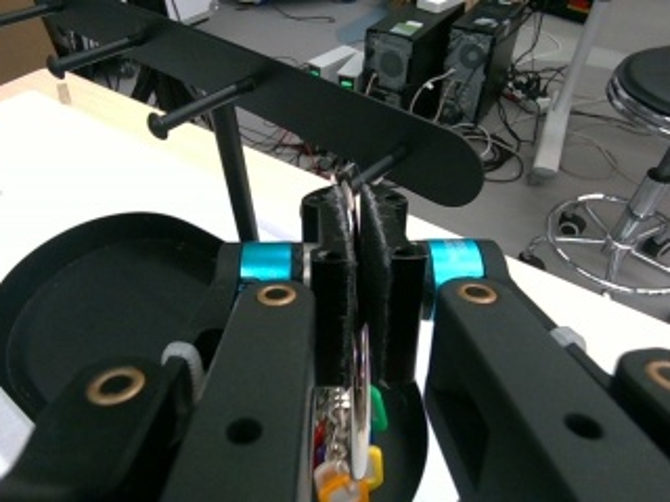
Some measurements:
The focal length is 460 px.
Question: Which one is more distant from the lens: the spot at pixel 631,256 or the spot at pixel 36,120?
Answer: spot at pixel 631,256

Question: What's the depth of the spot at pixel 5,134 in this frame? In mm, please. A rough figure will do. Leave out the unit.
Answer: 472

Question: Measure the straight-line distance from the spot at pixel 643,40 to the spot at pixel 631,256. In mm, please. A rough figure will do. Leave out the unit.
Answer: 800

Question: Given the spot at pixel 643,40 and the spot at pixel 112,354, return the one farther from the camera.
Answer: spot at pixel 643,40

Question: Depth difference? the spot at pixel 348,80 vs. the spot at pixel 216,440. In mm, please. A rough figure will do. Leave out the unit.
Answer: 1563

